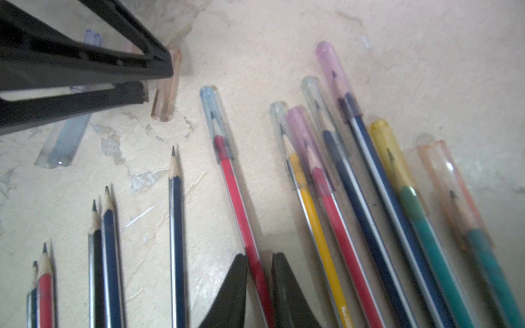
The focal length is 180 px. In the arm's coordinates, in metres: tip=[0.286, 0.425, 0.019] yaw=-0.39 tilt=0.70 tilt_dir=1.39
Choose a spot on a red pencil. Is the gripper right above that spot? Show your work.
Red pencil: at (236, 192)
Spot straight below the gripper: (260, 267)
Offset right in the image ≈ -0.015 m
Offset up in the image ≈ 0.036 m
Image right, in the arm's axes = (cos(yaw), sin(yaw)) = (cos(-0.39), sin(-0.39)) = (0.925, -0.380)
Image up, in the arm's axes = (-sin(yaw), cos(yaw)) = (0.380, 0.925)
Move = offset right × image right + offset up × image up = -0.015 × (0.925, -0.380) + 0.036 × (0.380, 0.925) = (0.000, 0.039) m
New position = tip + move = (0.286, 0.425) + (0.000, 0.039) = (0.286, 0.464) m
Length of the move = √(0.000² + 0.039²) = 0.039 m
Lined up (within 0.02 m)? 0.039 ≥ 0.02, so no
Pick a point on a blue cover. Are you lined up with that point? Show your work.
Blue cover: at (212, 113)
Spot straight below the gripper: (260, 267)
Offset right in the image ≈ -0.032 m
Offset up in the image ≈ 0.083 m
Image right, in the arm's axes = (cos(yaw), sin(yaw)) = (cos(-0.39), sin(-0.39)) = (0.925, -0.380)
Image up, in the arm's axes = (-sin(yaw), cos(yaw)) = (0.380, 0.925)
Move = offset right × image right + offset up × image up = -0.032 × (0.925, -0.380) + 0.083 × (0.380, 0.925) = (0.002, 0.089) m
New position = tip + move = (0.286, 0.425) + (0.002, 0.089) = (0.288, 0.514) m
Length of the move = √(0.002² + 0.089²) = 0.089 m
Lined up (within 0.02 m)? 0.089 ≥ 0.02, so no
